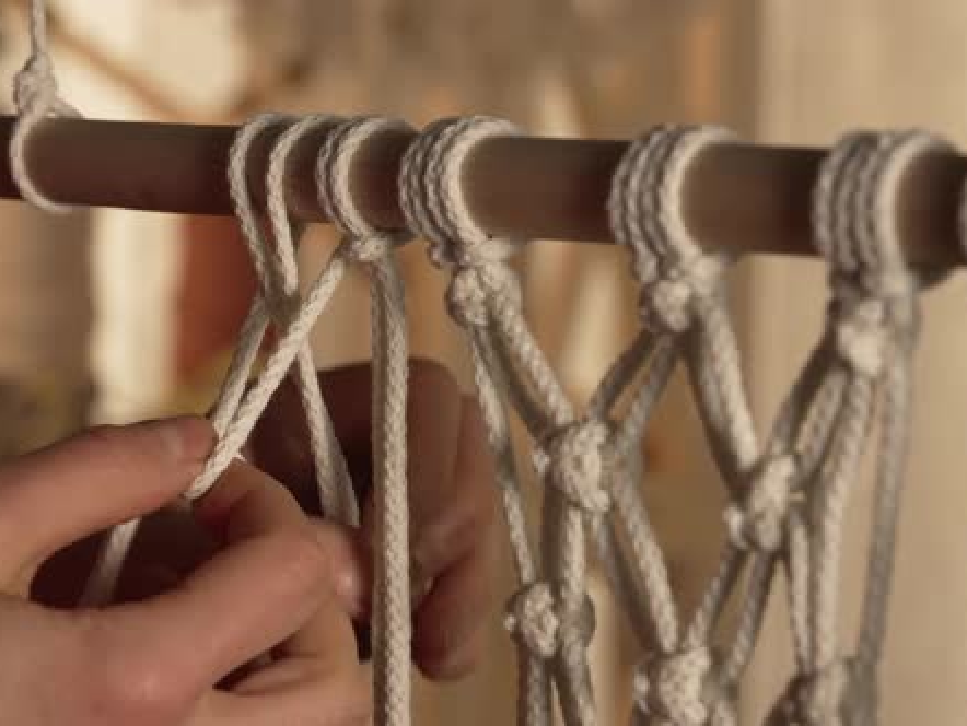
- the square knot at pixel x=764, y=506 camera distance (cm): 55
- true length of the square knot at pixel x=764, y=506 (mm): 21
